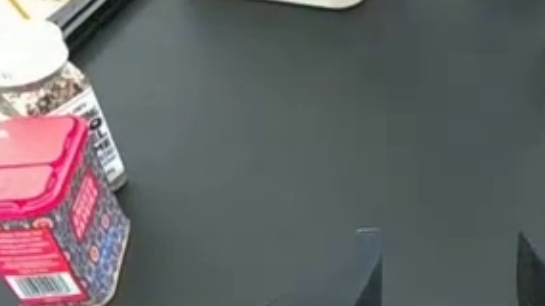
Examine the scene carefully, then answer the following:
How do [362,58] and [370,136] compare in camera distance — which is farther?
[362,58]

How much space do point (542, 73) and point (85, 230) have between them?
1.076ft

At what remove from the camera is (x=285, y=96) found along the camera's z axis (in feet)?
1.51

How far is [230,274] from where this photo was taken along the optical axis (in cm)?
34.5

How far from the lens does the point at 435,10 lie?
1.719 ft

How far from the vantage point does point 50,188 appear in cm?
29.5

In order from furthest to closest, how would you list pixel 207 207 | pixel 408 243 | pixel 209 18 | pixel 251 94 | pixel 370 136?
pixel 209 18
pixel 251 94
pixel 370 136
pixel 207 207
pixel 408 243

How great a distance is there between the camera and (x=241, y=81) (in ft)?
1.58

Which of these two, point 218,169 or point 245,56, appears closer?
point 218,169

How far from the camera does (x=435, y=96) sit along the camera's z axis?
0.44 m

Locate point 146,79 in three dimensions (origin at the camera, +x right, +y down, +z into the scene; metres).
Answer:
(-0.092, -0.056, 0.499)

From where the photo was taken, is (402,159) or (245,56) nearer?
(402,159)

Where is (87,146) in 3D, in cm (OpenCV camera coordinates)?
(-9.0, -0.3, 33.3)

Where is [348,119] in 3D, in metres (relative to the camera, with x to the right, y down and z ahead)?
(0.054, -0.023, 0.429)

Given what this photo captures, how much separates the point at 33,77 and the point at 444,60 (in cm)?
28.5

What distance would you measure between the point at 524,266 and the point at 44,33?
1.038ft

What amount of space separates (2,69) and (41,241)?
0.09 metres

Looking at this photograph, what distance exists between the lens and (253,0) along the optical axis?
0.57m

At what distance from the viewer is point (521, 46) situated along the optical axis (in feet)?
1.54

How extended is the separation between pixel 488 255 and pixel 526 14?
269 millimetres

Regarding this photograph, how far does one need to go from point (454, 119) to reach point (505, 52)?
0.319ft

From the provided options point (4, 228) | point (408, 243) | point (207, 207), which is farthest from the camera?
point (207, 207)

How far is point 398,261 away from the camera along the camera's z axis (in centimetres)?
33.3
